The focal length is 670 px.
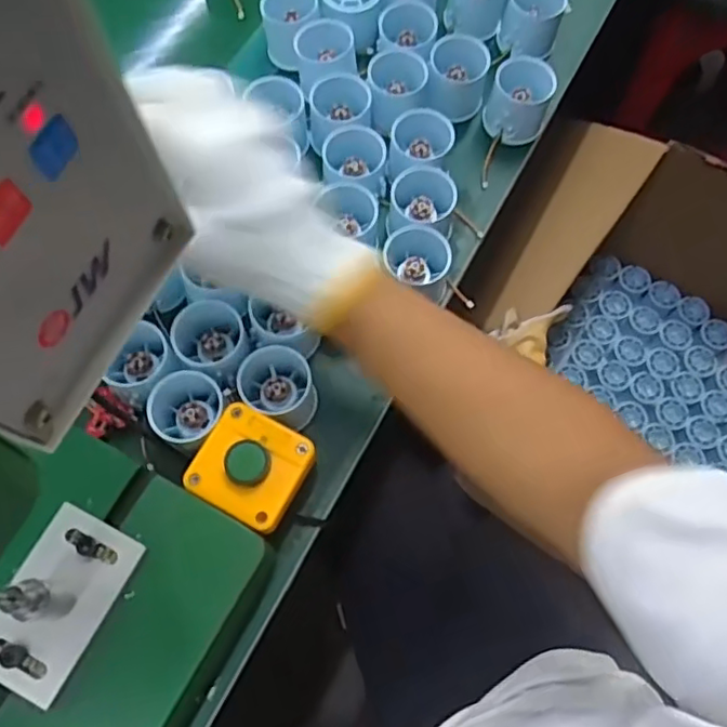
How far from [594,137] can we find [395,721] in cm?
82.8

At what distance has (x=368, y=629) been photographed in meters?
0.650

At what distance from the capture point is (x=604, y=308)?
4.033ft

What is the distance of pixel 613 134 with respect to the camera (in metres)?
0.986

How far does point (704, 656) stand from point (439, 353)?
0.198 m

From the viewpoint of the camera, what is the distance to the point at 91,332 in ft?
0.639

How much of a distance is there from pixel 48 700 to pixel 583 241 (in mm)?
821

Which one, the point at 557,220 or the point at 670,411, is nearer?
the point at 557,220

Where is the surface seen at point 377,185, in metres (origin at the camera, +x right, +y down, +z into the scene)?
(0.011, -0.148, 0.559)

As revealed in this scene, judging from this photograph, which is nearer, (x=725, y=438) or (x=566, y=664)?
(x=566, y=664)

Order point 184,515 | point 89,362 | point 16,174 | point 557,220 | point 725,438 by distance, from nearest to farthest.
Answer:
point 16,174
point 89,362
point 184,515
point 557,220
point 725,438

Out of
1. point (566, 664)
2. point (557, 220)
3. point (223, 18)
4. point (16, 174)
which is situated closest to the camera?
point (16, 174)

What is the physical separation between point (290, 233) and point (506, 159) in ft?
1.015

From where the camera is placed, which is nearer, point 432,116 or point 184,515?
point 184,515

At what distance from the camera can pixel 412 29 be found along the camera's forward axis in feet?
1.988

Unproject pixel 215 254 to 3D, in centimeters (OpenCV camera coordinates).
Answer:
(-8.0, -5.9, 36.6)

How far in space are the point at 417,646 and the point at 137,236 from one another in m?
0.548

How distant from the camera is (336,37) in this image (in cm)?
59.3

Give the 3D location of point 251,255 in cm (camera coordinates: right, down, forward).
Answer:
(-6.2, -6.0, 37.3)

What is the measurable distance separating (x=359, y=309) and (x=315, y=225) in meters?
0.055

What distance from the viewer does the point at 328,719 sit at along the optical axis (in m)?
0.936

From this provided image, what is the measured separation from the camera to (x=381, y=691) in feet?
2.092

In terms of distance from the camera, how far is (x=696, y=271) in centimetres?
120.8
